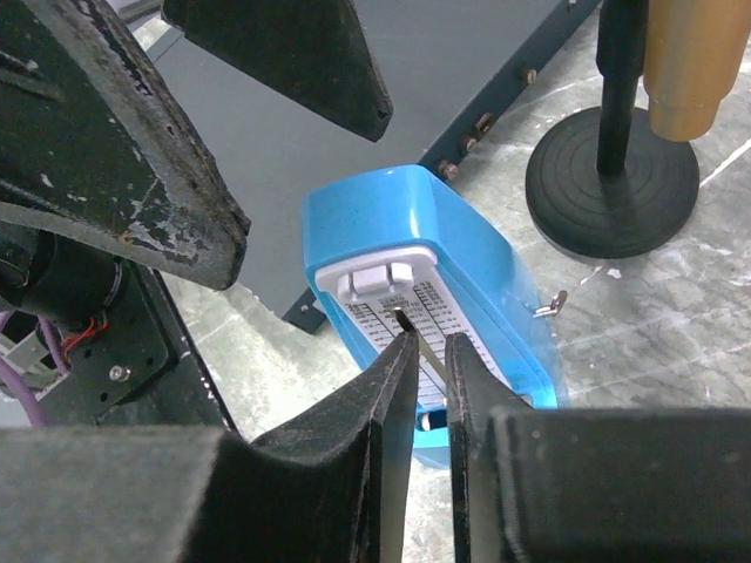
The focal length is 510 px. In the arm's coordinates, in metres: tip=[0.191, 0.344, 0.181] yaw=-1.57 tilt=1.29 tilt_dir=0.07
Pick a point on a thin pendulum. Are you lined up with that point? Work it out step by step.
Thin pendulum: at (403, 317)
Where the gripper would land if lowered straight down: (512, 422)
Error right in the picture: about -0.008 m
Error up in the picture: about 0.008 m
Picture right, in the arm's axes = (cos(yaw), sin(yaw)) = (cos(-1.57), sin(-1.57)) = (0.001, -1.000)
Picture up, in the arm's axes = (-sin(yaw), cos(yaw)) = (1.000, 0.001)
Move = error right * picture right + error up * picture up = -0.008 * (0.001, -1.000) + 0.008 * (1.000, 0.001) = (0.008, 0.008) m
Goal = tip + move = (0.191, 0.344) + (0.008, 0.008) = (0.199, 0.352) m
Length of the move = sqrt(0.008^2 + 0.008^2) = 0.011 m
Lined up (within 0.02 m)? 0.011 < 0.02, so yes
